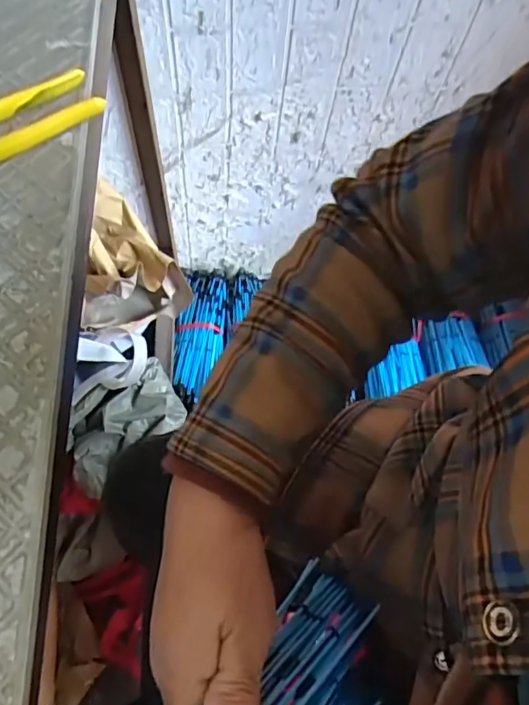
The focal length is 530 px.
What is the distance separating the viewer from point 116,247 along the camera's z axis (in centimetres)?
88.8

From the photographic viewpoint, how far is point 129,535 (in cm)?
51.6

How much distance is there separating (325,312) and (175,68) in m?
0.615

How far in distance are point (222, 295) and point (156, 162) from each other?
302mm

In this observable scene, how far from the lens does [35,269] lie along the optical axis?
12.87 inches

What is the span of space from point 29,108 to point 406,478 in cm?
38.5

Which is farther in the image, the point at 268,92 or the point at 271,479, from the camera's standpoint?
the point at 268,92

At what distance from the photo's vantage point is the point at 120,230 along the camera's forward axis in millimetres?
891

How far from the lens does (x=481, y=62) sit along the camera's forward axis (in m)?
0.784

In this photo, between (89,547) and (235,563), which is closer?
(235,563)

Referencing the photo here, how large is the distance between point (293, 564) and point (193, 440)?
234mm

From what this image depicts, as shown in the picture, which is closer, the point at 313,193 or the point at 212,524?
the point at 212,524

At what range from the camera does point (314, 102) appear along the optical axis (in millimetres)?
804

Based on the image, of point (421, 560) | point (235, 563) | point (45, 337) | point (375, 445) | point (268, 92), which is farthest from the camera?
point (268, 92)

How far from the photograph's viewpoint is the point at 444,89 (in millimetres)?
811

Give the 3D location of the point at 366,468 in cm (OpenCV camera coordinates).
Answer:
(8.3, 9.6, 44.5)

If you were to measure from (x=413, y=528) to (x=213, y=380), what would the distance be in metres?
0.180

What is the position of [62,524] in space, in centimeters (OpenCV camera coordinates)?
(-34.8, 29.8, 88.3)

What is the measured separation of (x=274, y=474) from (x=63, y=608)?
2.709 feet

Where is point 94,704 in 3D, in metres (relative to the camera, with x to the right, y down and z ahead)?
(-0.289, 0.599, 0.867)

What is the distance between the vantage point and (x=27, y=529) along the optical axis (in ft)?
0.856

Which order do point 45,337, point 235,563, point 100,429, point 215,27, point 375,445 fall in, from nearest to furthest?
point 235,563, point 45,337, point 375,445, point 215,27, point 100,429

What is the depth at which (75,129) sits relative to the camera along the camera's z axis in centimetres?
37.5
